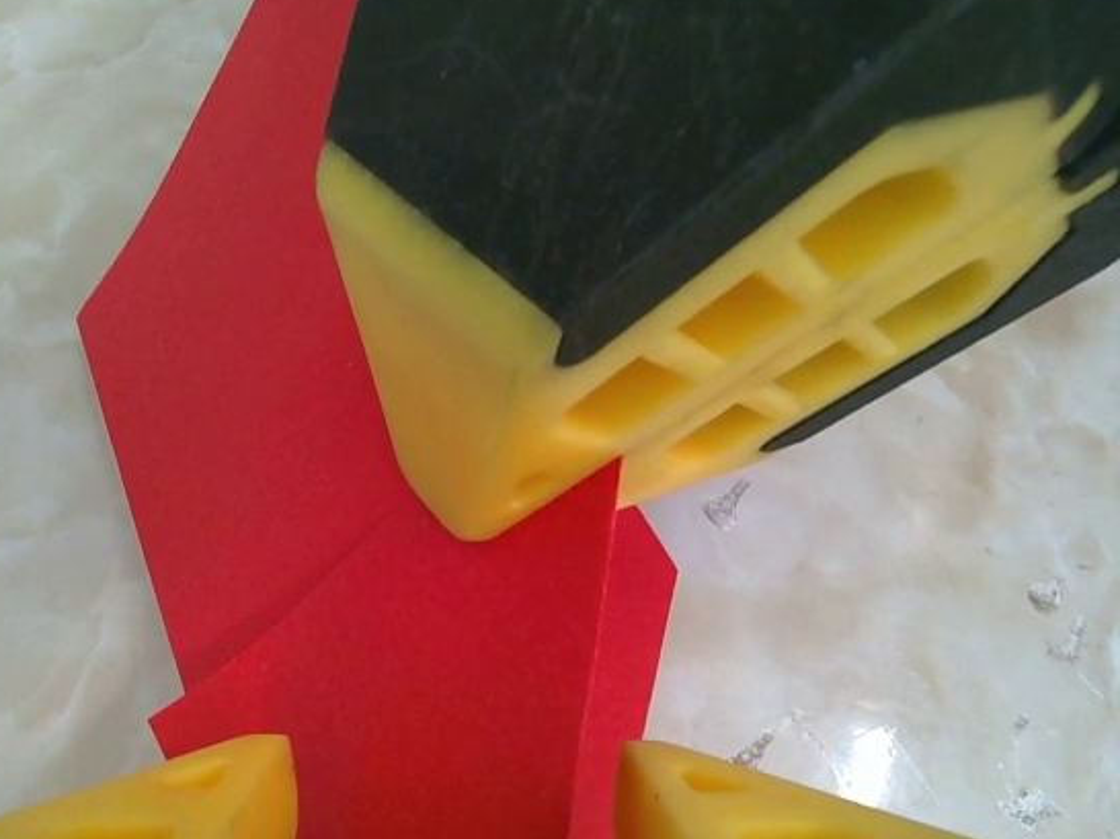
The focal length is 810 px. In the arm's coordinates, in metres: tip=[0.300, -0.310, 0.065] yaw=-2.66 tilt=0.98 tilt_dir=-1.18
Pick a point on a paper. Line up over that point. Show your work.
Paper: at (382, 663)
Where the gripper would land: (457, 779)
Offset right in the image ≈ -0.010 m
Offset up in the image ≈ 0.014 m
Image right, in the arm's axes = (cos(yaw), sin(yaw)) = (cos(-2.66), sin(-2.66)) = (-0.886, -0.463)
Image up, in the arm's axes = (-sin(yaw), cos(yaw)) = (0.463, -0.886)
Move = offset right * image right + offset up * image up = -0.010 * (-0.886, -0.463) + 0.014 * (0.463, -0.886) = (0.015, -0.008) m
Target = tip + move = (0.300, -0.310) + (0.015, -0.008) = (0.315, -0.318) m
Length of the move = sqrt(0.015^2 + (-0.008)^2) = 0.017 m
Already lined up (within 0.02 m)? 0.017 < 0.02, so yes
